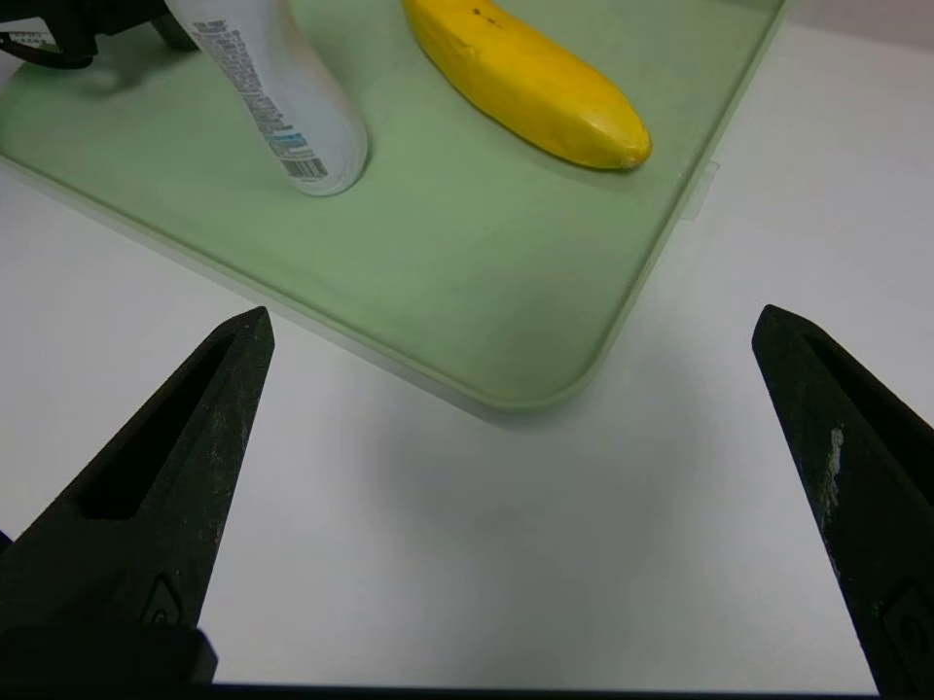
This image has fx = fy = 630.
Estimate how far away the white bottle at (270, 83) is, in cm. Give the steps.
True size ≈ 3.5 cm
Edges: (243, 103), (316, 52)
Size in the image = sqrt((316 - 243)^2 + (103 - 52)^2) = 89 px
Distance from the camera = focal length * true size / size in the image = 630 * 3.5 / 89 = 24.8 cm
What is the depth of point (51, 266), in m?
0.321
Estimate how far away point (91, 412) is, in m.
0.283
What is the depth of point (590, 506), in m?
0.224
